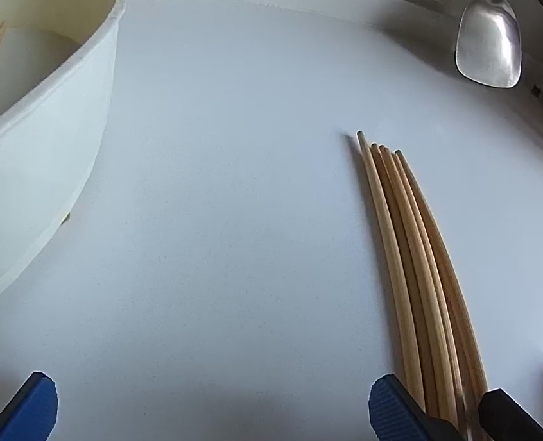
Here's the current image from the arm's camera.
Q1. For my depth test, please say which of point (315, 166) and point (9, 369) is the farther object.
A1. Point (315, 166)

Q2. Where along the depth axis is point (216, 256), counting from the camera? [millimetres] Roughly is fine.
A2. Approximately 164 mm

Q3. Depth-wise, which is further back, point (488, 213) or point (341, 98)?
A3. Point (341, 98)

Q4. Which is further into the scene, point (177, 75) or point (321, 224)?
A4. Point (177, 75)

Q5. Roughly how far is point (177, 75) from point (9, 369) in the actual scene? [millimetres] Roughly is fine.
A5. Approximately 203 mm

